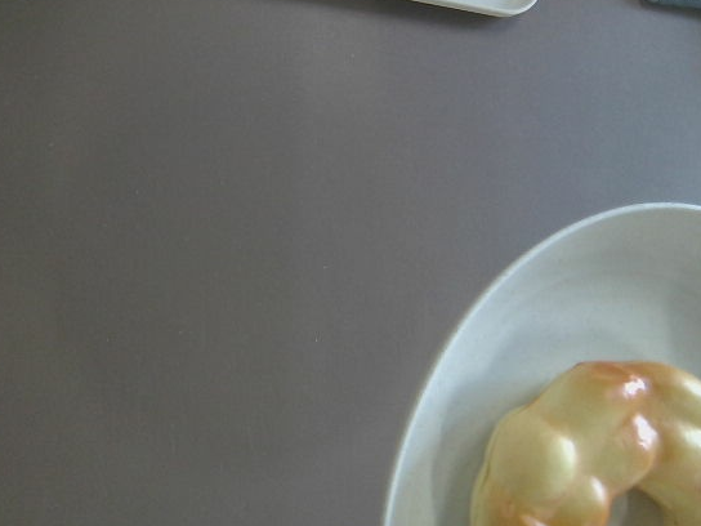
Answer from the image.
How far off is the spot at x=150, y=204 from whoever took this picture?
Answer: Estimated at 0.318 m.
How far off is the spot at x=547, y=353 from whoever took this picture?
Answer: Estimated at 0.181 m.
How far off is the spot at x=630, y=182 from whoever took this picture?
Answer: Estimated at 0.447 m.
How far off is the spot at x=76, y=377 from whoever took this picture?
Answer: Estimated at 0.299 m.
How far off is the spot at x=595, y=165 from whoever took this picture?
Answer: Estimated at 0.436 m.
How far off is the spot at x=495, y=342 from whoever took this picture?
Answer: Estimated at 0.170 m.
